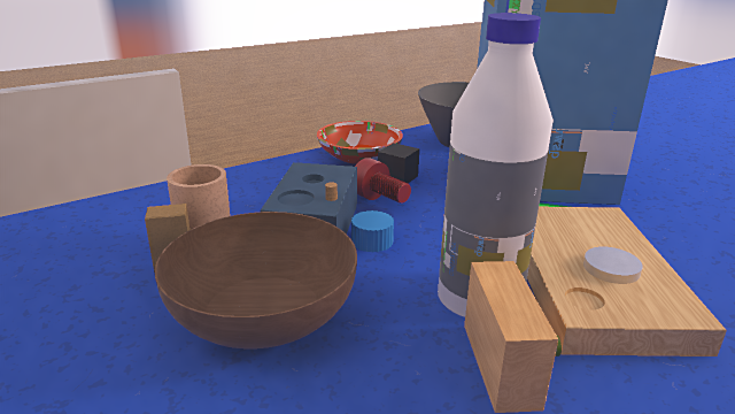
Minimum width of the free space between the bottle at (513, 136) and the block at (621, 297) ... 1 centimeter
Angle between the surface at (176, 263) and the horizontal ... 74°
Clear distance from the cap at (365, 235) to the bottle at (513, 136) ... 6 centimeters
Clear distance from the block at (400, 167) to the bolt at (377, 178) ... 2 centimeters
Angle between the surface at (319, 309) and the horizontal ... 83°
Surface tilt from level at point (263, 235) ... 69°
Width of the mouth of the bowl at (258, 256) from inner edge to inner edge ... 13 centimeters
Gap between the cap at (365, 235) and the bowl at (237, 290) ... 5 centimeters
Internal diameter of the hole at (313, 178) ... 2 centimeters
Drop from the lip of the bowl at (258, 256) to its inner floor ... 4 centimeters
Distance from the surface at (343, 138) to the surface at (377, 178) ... 16 centimeters
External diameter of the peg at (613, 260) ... 4 centimeters
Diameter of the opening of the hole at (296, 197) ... 3 centimeters
